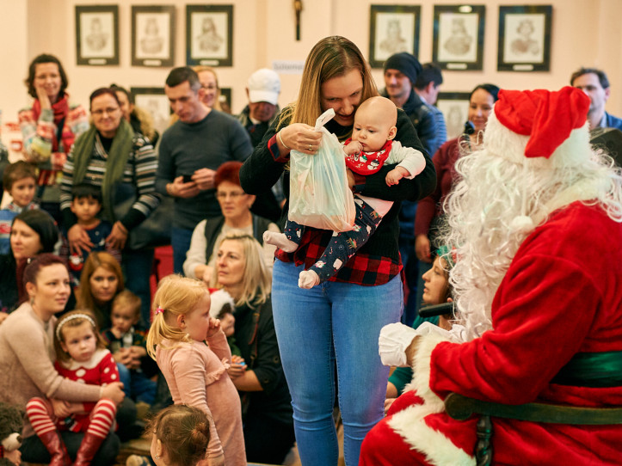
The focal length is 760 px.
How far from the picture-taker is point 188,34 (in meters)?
7.16

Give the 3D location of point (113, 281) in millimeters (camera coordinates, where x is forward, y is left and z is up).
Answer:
(4077, 1064, -263)

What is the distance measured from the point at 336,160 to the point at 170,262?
3177 mm

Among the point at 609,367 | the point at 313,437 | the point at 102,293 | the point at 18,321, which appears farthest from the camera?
the point at 102,293

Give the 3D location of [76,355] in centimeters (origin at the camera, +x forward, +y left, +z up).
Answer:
(339, 105, -55)

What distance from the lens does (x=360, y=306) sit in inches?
85.5

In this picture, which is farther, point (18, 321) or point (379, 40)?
point (379, 40)

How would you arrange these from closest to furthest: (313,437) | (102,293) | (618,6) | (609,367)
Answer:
(609,367)
(313,437)
(102,293)
(618,6)

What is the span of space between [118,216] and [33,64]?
1.17 m

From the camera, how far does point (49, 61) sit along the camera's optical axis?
466 centimetres

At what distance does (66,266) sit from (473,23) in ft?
14.6

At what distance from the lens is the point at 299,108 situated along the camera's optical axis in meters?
2.20

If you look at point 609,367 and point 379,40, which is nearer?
point 609,367

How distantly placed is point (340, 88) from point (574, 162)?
2.34 ft

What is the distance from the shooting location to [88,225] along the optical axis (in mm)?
4369

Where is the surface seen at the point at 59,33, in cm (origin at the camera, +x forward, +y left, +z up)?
(734, 245, 194)

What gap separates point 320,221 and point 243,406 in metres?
1.48

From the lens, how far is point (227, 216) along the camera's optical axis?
3.84 m

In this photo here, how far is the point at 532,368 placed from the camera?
1.61 meters

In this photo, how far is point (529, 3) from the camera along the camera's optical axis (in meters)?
6.77

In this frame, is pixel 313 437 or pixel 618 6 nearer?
pixel 313 437

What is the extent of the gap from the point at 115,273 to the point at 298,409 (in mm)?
2101

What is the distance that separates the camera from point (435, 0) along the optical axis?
6.85 meters
